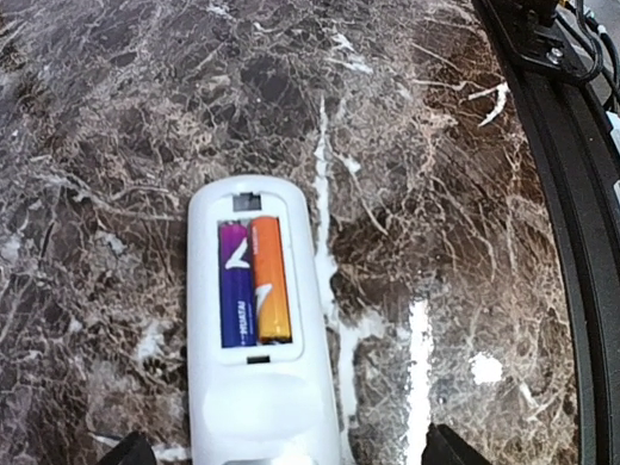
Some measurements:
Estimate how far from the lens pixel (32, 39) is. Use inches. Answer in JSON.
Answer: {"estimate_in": 9.0}
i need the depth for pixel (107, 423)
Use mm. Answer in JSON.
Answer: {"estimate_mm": 116}
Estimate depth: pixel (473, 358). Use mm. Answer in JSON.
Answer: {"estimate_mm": 141}
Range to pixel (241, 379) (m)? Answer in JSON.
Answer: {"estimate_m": 0.112}
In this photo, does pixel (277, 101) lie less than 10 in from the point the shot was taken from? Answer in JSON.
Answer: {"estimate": true}
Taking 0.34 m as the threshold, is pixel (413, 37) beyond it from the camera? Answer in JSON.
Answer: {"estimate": false}
